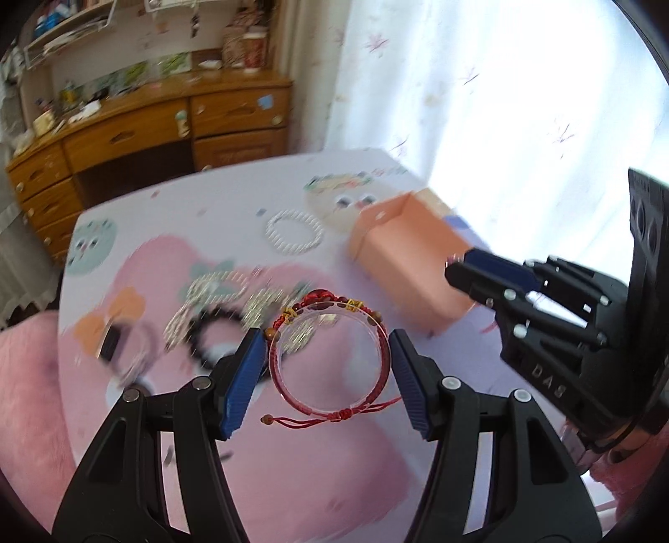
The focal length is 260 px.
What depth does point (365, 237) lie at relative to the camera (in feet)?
0.961

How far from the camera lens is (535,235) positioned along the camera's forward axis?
1.018 ft

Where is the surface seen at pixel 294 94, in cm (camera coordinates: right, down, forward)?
(-11.7, -58.4, 75.3)

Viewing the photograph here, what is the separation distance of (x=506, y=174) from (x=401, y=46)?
37.5cm

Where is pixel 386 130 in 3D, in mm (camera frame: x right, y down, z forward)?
(141, -314, 548)

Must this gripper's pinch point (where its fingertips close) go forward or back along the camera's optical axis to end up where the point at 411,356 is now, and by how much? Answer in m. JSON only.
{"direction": "back", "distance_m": 0.042}

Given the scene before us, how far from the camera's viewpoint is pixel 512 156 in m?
0.295

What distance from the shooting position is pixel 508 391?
0.234 m

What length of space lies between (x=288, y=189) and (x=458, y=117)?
34.5 centimetres

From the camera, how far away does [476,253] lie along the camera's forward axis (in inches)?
6.45

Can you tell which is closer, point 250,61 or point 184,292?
point 184,292

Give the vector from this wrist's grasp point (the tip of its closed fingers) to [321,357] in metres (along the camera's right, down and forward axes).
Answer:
(-0.006, 0.060, 0.112)

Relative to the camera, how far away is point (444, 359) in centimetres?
25.9

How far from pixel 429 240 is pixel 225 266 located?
0.946 feet

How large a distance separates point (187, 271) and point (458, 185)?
469 mm

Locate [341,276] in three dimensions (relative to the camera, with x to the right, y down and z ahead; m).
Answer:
(0.017, 0.017, 0.312)

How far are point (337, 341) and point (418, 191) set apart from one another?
34.9cm

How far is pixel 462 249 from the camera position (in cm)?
32.8

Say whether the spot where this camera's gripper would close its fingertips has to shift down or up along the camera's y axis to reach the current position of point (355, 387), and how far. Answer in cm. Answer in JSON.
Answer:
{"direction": "down", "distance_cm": 8.6}

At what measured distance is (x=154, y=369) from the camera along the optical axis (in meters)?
0.199

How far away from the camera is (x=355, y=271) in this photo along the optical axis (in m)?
0.320

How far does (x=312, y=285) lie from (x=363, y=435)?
0.173m

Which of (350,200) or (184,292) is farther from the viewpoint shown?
(350,200)

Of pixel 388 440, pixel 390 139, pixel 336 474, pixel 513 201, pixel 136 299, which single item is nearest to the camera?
pixel 336 474

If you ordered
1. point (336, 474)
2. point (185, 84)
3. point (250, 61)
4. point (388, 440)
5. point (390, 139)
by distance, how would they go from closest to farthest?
point (336, 474), point (388, 440), point (390, 139), point (185, 84), point (250, 61)

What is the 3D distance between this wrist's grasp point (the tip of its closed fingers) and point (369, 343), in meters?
0.140

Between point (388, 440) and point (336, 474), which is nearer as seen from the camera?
point (336, 474)
